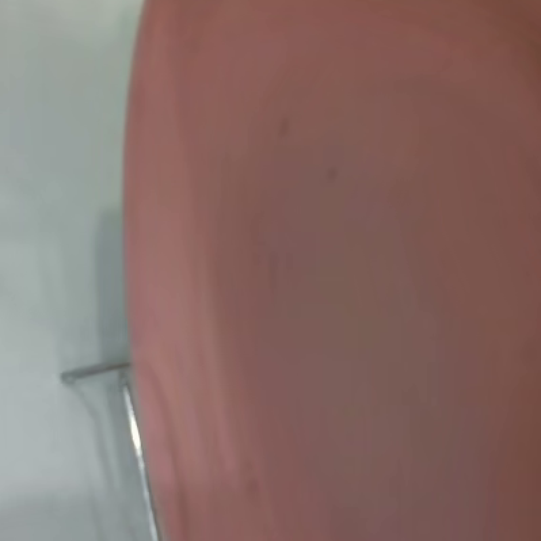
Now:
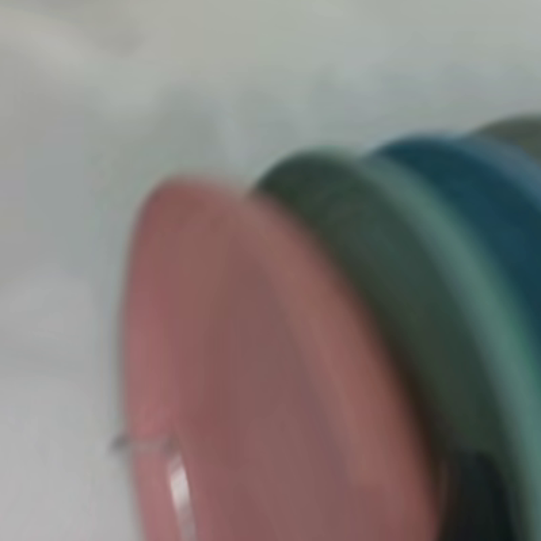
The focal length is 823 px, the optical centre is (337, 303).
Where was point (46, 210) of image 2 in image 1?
[7, 113]
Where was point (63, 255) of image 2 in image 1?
[22, 164]
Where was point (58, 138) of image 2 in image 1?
[25, 35]
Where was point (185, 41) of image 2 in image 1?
out of view
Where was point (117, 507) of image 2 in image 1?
[67, 440]
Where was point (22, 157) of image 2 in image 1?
out of view
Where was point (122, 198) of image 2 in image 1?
[92, 107]
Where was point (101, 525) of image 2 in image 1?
[48, 457]
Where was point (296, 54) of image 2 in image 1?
out of view
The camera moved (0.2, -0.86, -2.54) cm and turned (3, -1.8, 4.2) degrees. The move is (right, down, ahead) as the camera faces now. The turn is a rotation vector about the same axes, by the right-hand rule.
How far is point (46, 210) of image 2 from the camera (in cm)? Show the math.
Match in image 1: (7, 113)
Lens distortion: small
Without the rotation = (7, 113) rotated by (-3, 1.8, -4.2) degrees = (29, 183)
Shift in y = 183 − 210 = -27 px
Pixels from centre = 183 − 303 = -120 px
Depth = (focal length × move down − pixels from centre × move ahead) / shift = (823 × (-0.86) − (-120) × (-2.54)) / (-27) = (-707.78 − 304.8) / (-27) = -1012.58 / (-27) = 37.5 cm
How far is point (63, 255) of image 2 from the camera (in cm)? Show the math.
Match in image 1: (22, 164)
Lens distortion: small
Without the rotation = (22, 164) rotated by (-3, 1.8, -4.2) degrees = (46, 231)
Shift in y = 231 − 255 = -24 px
Pixels from centre = 231 − 303 = -72 px
Depth = (focal length × move down − pixels from centre × move ahead) / shift = (823 × (-0.86) − (-72) × (-2.54)) / (-24) = (-707.78 − 182.88) / (-24) = -890.66 / (-24) = 37.1 cm
